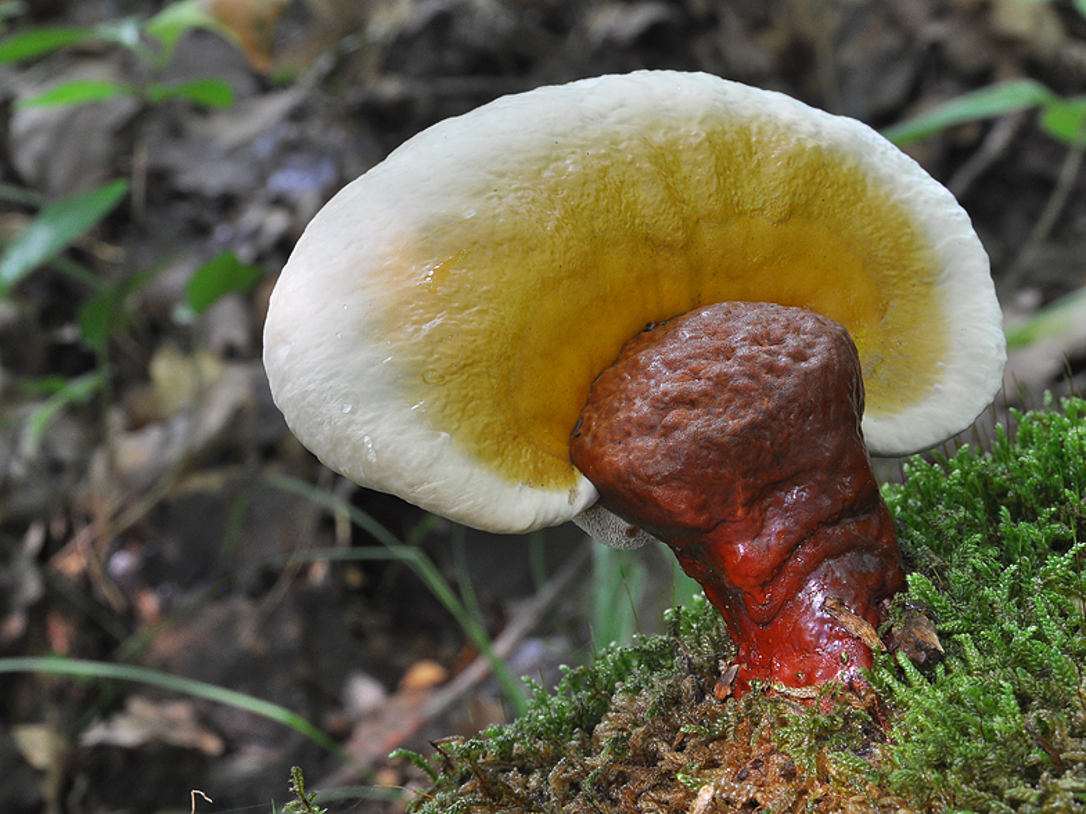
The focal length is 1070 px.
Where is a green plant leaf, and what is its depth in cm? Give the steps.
Position in the image: (974, 108)
Endpoints: (883, 134), (1046, 87)
Apparent size = sqrt((1046 - 883)^2 + (134 - 87)^2) = 170 px
Physical size ≈ 4.1 cm
Depth = focal length * physical size / apparent size = 1070 * 4.1 / 170 = 25.8 cm
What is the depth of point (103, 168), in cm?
38.0
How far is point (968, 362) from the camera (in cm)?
13.6
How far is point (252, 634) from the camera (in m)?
0.288
